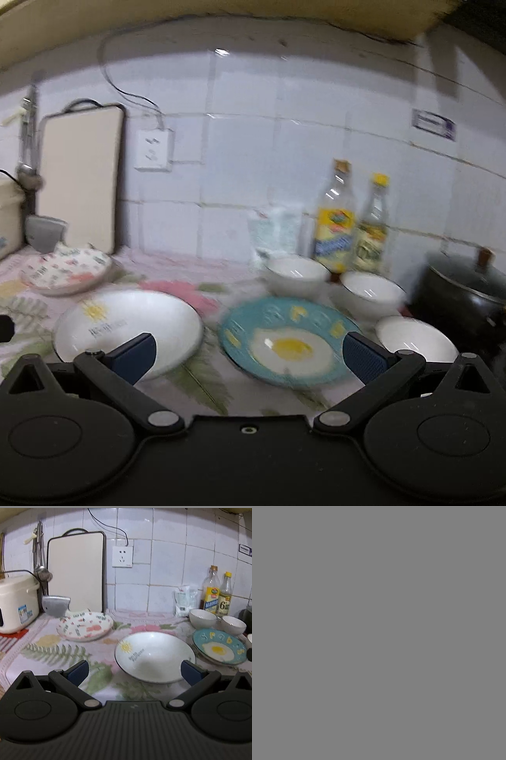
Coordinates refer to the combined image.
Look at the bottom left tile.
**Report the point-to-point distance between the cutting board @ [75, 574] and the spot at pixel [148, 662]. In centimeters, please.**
46.1 centimetres

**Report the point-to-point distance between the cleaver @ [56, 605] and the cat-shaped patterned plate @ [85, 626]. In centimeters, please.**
20.5 centimetres

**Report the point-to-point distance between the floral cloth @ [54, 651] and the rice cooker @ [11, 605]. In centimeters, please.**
25.8 centimetres

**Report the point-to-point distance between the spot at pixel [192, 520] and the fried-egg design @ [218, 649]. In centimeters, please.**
54.2 centimetres

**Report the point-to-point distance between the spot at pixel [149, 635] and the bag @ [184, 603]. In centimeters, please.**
28.2 centimetres

